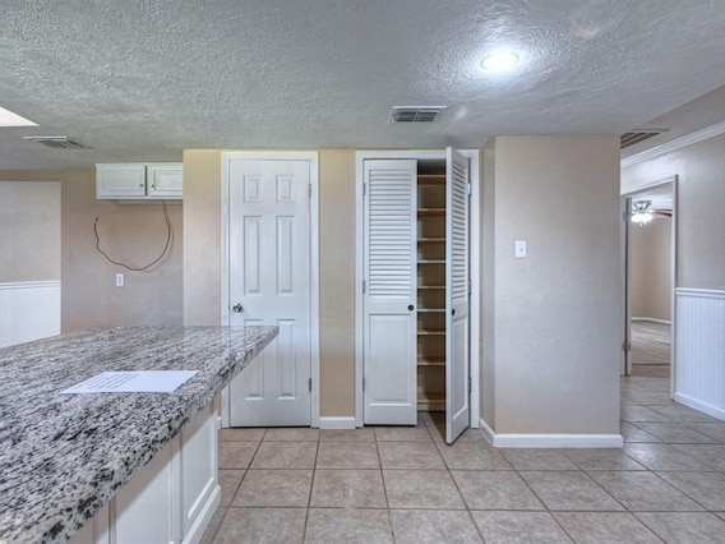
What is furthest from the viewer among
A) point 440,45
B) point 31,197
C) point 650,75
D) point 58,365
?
point 31,197

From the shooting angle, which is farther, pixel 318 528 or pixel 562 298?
pixel 562 298

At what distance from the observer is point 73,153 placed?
2.90 m

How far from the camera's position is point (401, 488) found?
82.9 inches

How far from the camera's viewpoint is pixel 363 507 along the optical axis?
1930 mm

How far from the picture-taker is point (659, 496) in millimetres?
2089

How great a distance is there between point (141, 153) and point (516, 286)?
9.97ft

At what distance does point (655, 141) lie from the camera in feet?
11.0

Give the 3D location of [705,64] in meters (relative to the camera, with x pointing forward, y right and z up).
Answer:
(1.74, 1.53, 0.93)

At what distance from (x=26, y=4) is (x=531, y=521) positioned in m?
2.99

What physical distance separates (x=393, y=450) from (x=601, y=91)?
2441mm

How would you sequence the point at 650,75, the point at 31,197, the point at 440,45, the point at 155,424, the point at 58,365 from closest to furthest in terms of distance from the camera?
1. the point at 155,424
2. the point at 58,365
3. the point at 440,45
4. the point at 650,75
5. the point at 31,197

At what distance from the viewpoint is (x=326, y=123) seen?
7.73 feet

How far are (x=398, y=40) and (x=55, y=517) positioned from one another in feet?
5.66

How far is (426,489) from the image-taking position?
2101mm

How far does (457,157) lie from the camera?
2.69 m

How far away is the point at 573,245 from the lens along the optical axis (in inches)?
104

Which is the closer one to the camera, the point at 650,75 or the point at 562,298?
the point at 650,75

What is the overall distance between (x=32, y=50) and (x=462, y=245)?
8.57 feet

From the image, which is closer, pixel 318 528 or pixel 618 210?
pixel 318 528

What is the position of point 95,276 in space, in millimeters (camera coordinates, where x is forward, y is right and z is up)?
(3494, -2584, -43)

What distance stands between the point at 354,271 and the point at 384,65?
1.53m

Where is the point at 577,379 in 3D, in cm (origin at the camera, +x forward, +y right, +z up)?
(266, 148, -75)
